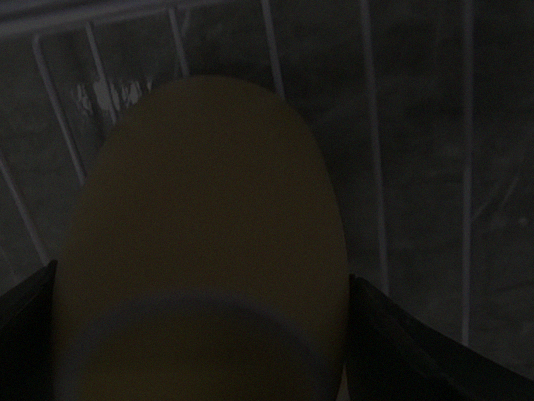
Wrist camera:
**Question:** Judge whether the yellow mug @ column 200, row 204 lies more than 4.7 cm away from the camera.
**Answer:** Yes.

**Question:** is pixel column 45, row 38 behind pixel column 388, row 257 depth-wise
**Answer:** No.

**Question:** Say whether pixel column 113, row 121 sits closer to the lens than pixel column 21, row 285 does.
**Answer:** No.

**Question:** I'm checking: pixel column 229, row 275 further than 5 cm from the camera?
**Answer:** Yes.

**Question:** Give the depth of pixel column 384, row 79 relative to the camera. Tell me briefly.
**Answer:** Somewhere near 20.0 cm.

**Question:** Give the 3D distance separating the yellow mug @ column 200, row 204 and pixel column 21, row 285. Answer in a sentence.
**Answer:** That's roughly 4.9 cm.

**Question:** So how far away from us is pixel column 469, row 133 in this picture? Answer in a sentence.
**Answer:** Pixel column 469, row 133 sits about 20.7 cm away.

